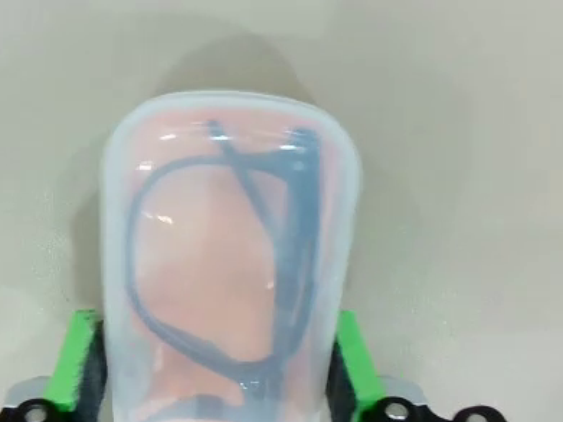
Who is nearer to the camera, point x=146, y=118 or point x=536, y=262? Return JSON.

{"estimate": "point x=146, y=118"}

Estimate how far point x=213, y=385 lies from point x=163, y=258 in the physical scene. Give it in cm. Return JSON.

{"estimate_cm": 3.6}

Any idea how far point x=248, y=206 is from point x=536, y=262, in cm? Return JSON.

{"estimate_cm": 10.4}

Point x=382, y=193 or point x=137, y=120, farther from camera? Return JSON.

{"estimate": "point x=382, y=193"}

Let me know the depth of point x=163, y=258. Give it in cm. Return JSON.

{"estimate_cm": 12.1}

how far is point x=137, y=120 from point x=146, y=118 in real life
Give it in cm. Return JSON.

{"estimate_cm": 0.2}

